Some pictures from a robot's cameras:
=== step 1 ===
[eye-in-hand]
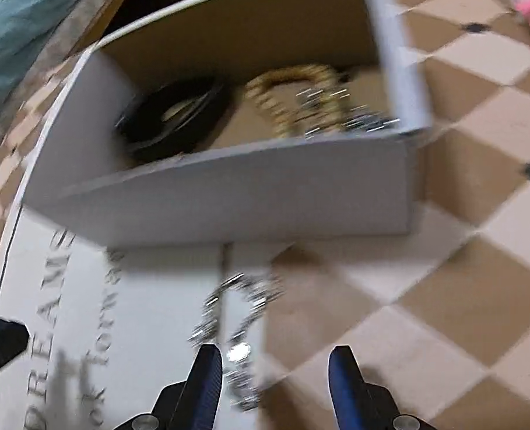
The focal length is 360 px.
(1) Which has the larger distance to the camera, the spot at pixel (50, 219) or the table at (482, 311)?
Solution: the spot at pixel (50, 219)
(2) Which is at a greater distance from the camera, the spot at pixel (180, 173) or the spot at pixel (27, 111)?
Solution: the spot at pixel (27, 111)
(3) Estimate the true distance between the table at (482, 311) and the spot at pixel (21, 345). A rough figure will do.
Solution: ~22 cm
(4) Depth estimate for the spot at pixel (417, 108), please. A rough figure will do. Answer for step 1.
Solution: ~9 cm
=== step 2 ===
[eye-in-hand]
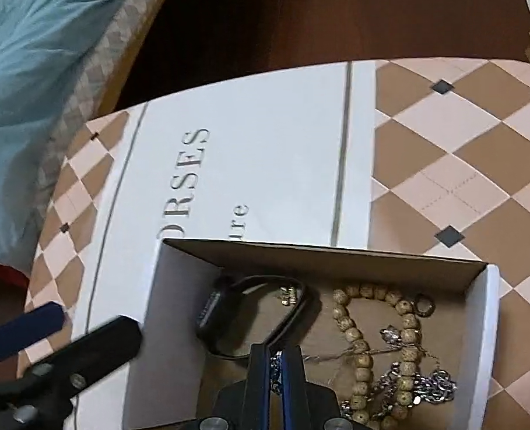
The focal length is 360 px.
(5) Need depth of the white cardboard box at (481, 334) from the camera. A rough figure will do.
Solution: ~12 cm
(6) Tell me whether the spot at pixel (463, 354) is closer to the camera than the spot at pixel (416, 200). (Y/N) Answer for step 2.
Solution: Y
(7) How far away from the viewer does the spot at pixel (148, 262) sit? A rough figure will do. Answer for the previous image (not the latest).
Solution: ~19 cm
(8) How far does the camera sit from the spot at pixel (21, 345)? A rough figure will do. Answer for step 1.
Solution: ~15 cm
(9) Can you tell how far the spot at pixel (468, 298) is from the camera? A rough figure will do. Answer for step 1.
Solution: ~13 cm
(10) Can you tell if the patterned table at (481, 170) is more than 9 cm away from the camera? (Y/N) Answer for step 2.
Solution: Y
